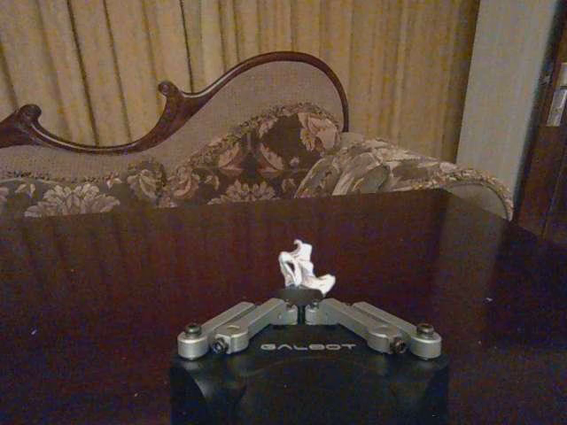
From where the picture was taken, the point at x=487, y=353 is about 21 centimetres away.
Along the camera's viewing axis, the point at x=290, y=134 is 133 centimetres out.
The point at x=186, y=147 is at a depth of 150 centimetres.
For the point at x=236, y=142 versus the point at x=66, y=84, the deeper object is the point at x=66, y=84.
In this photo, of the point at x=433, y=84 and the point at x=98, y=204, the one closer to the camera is the point at x=98, y=204.
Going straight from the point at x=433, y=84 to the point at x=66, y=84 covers 216 centimetres.
